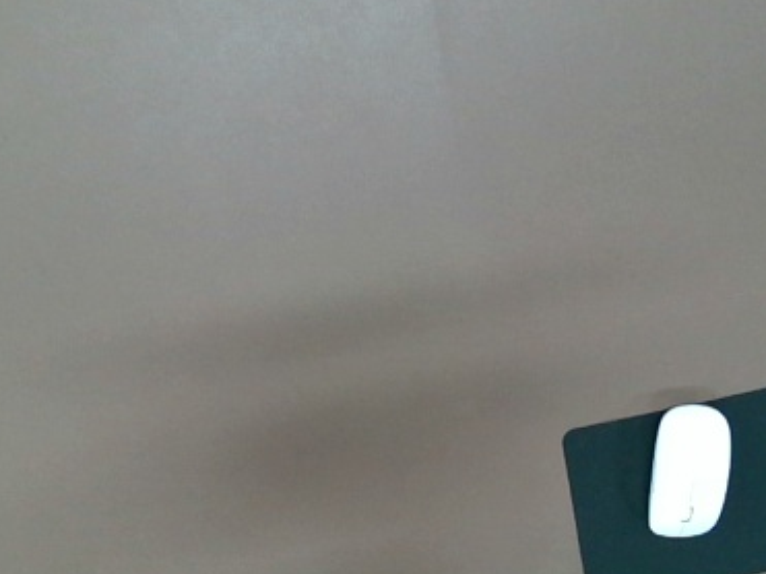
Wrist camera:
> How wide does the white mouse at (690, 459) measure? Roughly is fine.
The white mouse at (690, 459) is roughly 6 cm across.
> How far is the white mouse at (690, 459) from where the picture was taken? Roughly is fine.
The white mouse at (690, 459) is at a depth of 62 cm.
